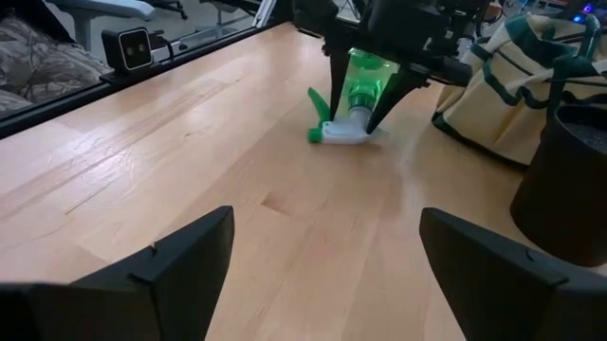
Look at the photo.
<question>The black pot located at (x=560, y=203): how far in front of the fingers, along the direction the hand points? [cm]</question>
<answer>Around 11.8 cm forward.</answer>
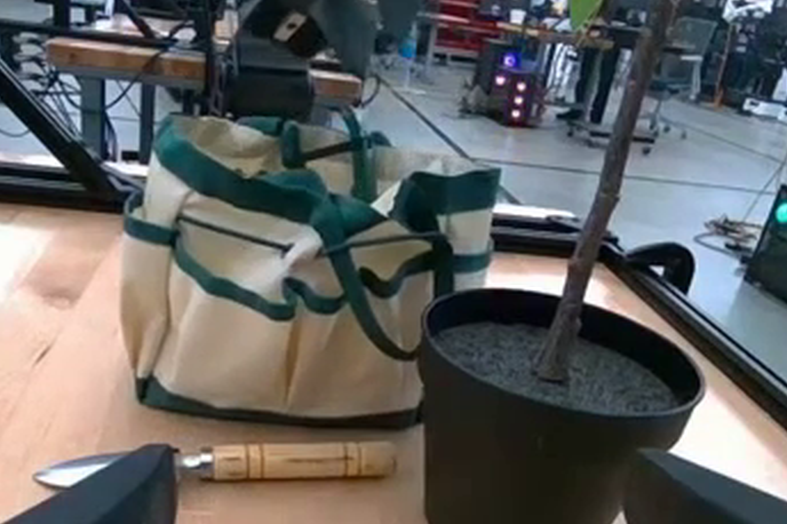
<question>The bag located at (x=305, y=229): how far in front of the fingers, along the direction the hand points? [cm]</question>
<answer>Around 23.7 cm forward.</answer>
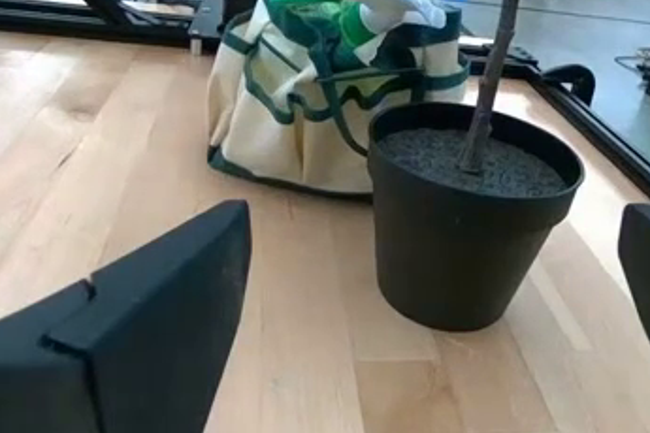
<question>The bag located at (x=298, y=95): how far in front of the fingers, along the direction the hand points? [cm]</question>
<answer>Around 28.7 cm forward.</answer>
